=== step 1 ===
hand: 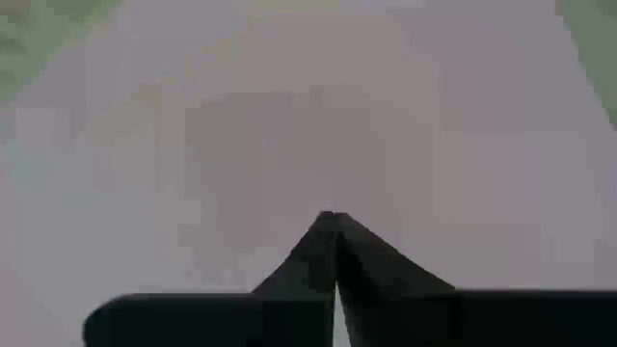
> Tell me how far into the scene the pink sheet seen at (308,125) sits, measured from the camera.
Roughly 12.5 cm.
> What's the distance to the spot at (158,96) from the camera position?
Roughly 12.3 cm.
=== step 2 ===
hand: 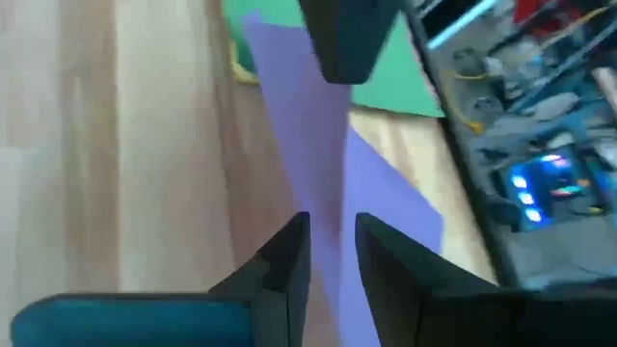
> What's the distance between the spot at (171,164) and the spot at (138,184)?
Roughly 2.5 cm.
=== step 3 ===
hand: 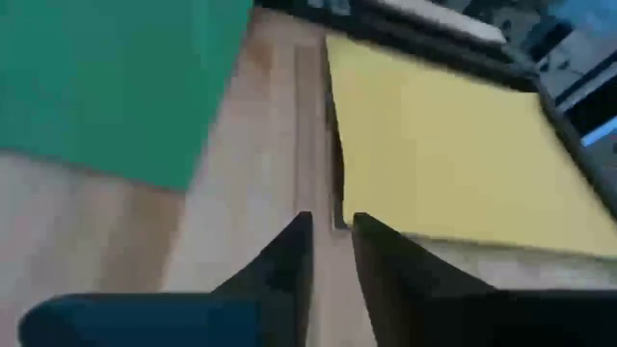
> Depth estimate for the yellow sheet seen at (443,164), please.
Roughly 28.4 cm.
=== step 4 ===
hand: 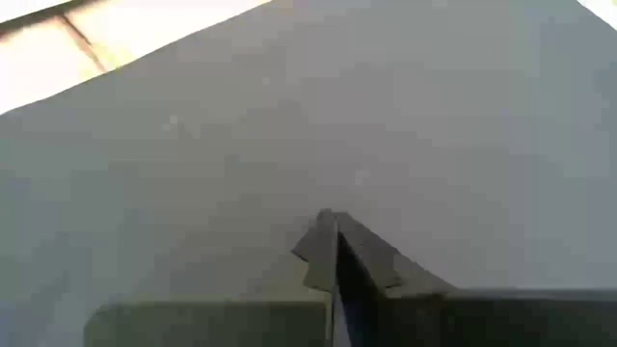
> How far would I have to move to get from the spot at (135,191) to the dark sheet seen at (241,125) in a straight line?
Roughly 4.5 cm.
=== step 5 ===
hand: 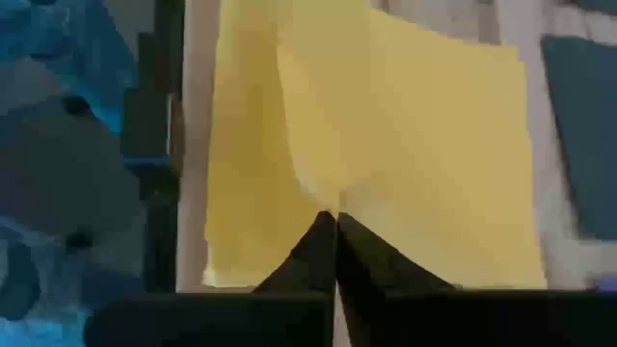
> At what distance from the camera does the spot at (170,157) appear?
Roughly 17.5 cm.
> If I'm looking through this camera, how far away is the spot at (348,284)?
Roughly 8.2 cm.
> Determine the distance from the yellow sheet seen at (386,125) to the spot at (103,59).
Roughly 22.7 cm.
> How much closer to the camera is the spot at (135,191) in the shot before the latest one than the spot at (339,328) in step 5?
12.2 cm.
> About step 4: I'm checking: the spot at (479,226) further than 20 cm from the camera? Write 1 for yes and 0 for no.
0
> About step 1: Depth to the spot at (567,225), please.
Roughly 13.6 cm.
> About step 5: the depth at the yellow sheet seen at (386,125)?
Roughly 27.4 cm.
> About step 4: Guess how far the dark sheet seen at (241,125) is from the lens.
Roughly 12.4 cm.
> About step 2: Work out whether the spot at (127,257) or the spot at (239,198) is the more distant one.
The spot at (239,198).
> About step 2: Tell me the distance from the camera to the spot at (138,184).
Roughly 19.3 cm.
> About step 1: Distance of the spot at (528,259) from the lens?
Roughly 13.9 cm.
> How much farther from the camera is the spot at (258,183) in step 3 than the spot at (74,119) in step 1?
8.4 cm.
